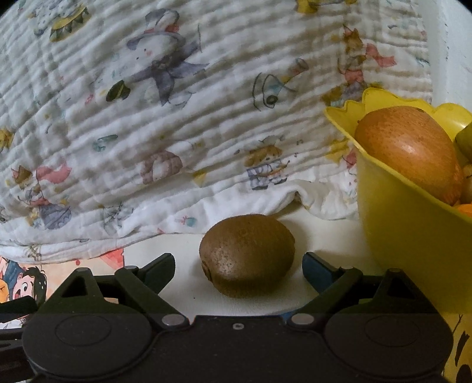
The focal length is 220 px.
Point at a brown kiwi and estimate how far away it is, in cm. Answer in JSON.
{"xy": [247, 254], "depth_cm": 13.1}
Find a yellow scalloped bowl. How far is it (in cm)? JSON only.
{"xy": [413, 235], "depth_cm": 7.7}
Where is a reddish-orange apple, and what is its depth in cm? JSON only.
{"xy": [413, 153], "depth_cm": 8.6}
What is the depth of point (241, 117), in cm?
15.3
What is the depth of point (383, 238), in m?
0.107
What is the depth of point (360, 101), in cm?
16.3
